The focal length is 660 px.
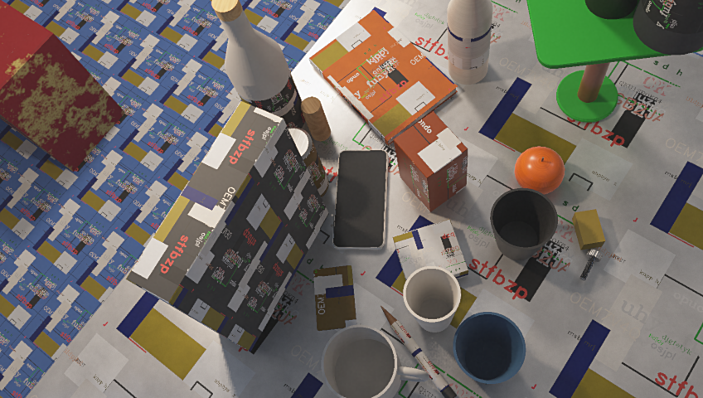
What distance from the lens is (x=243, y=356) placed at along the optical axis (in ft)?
2.90

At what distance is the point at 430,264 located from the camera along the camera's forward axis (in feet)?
2.85

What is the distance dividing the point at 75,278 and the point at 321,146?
0.95 metres

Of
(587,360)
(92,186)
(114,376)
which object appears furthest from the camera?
(92,186)

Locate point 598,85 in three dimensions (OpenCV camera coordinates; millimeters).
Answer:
(340, -155, 905)

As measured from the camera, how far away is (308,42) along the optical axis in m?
1.80

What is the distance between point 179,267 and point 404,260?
0.33 metres

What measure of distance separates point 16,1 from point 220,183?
1.72 meters

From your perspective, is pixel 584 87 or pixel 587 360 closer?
pixel 587 360

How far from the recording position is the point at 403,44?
1.02 m

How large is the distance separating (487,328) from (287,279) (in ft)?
0.90

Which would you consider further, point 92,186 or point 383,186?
point 92,186

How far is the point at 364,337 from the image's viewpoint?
0.86 metres

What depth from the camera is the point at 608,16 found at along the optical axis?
0.78 meters

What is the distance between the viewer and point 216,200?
66.3 cm

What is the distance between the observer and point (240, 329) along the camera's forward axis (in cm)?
82.0

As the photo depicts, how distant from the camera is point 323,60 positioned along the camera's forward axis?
40.40 inches

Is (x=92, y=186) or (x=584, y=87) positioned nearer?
(x=584, y=87)

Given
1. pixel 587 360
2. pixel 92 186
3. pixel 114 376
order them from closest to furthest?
pixel 587 360 → pixel 114 376 → pixel 92 186

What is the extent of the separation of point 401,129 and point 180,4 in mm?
1209

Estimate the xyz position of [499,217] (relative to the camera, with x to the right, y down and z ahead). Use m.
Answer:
(0.194, 0.024, 0.863)

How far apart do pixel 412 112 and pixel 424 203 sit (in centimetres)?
14.3

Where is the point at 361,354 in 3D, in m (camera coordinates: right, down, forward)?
(0.013, 0.202, 0.858)
